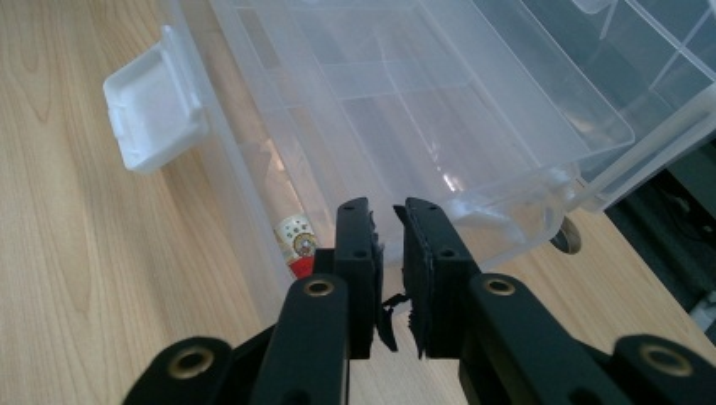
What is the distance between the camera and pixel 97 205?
23.6cm

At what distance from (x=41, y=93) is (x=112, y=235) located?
12.8 cm

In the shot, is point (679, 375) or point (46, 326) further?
point (46, 326)

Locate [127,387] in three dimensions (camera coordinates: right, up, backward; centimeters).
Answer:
(-12.3, -9.9, -19.5)

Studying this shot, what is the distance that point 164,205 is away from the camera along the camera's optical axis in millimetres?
250

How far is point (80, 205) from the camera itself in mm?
232

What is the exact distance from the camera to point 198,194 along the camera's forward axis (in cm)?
26.2

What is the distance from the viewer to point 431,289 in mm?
79

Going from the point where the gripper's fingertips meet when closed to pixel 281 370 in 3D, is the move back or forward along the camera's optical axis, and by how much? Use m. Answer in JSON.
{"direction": "back", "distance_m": 0.059}

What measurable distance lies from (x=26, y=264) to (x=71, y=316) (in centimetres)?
4.2

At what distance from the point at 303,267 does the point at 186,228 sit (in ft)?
0.285

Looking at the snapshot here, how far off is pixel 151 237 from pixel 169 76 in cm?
10.3

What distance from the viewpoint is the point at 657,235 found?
4.995 ft

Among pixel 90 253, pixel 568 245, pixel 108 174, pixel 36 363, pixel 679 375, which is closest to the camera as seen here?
pixel 679 375

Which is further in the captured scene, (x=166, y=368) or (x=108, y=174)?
(x=108, y=174)

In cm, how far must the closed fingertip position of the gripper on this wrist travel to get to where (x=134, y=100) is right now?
18.1

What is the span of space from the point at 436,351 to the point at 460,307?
12 mm

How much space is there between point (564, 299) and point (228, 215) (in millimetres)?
298

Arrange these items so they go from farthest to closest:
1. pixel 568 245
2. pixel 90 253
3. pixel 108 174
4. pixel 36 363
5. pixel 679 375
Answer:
1. pixel 568 245
2. pixel 108 174
3. pixel 90 253
4. pixel 36 363
5. pixel 679 375

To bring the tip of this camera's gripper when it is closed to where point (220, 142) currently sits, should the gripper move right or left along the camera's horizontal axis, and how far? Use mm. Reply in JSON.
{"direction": "left", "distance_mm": 75}

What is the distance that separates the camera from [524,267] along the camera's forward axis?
0.331 m

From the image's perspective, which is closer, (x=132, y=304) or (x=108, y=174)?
(x=132, y=304)

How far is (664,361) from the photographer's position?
0.055 m

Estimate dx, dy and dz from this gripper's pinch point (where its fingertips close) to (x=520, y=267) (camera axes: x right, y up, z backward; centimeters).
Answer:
(13.9, -4.9, -21.7)

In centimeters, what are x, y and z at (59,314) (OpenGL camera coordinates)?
(-16.4, -6.1, -20.1)

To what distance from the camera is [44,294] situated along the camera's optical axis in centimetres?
20.3

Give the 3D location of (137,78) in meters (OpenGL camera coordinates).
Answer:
(-0.128, 0.073, -0.213)
